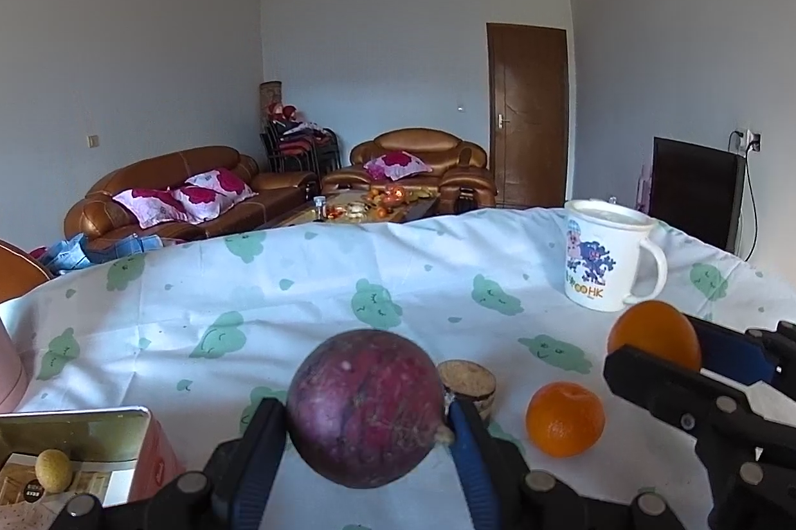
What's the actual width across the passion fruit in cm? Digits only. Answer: 4.8
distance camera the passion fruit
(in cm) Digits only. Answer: 10.2
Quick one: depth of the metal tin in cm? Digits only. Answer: 17.2
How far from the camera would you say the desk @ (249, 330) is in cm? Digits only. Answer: 33.2
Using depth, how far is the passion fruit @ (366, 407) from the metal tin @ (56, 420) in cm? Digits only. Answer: 20.0
